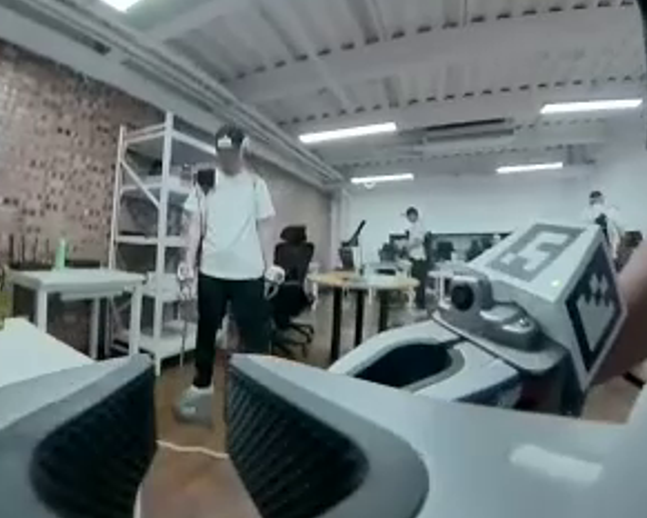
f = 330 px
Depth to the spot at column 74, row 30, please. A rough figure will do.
1.37 m.
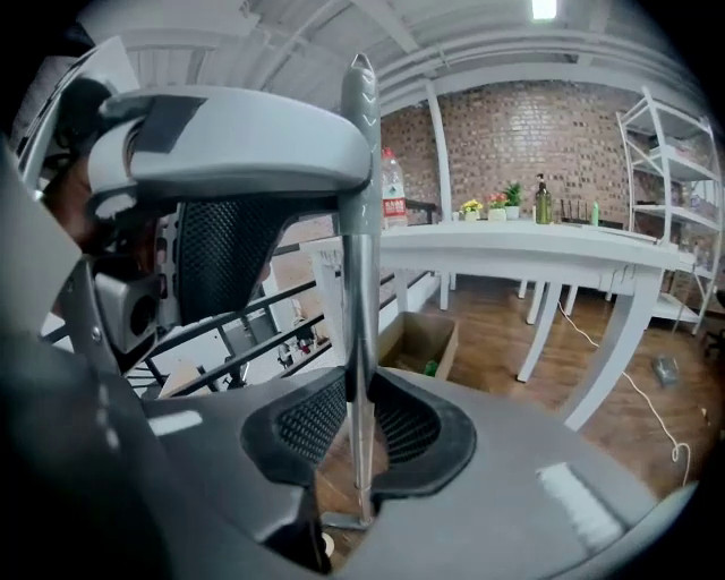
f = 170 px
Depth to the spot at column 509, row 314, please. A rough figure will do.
1.09 m.
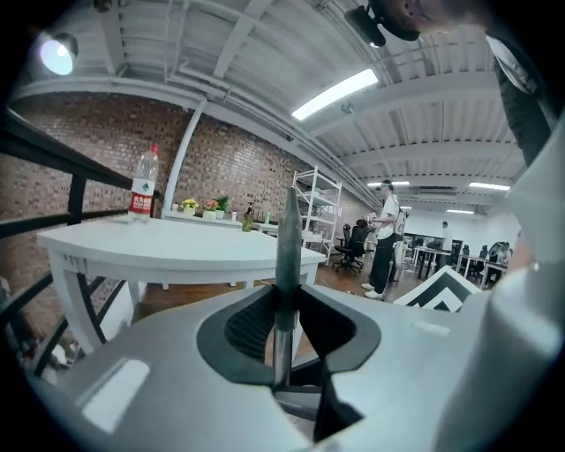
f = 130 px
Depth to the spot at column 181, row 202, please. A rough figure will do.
1.53 m.
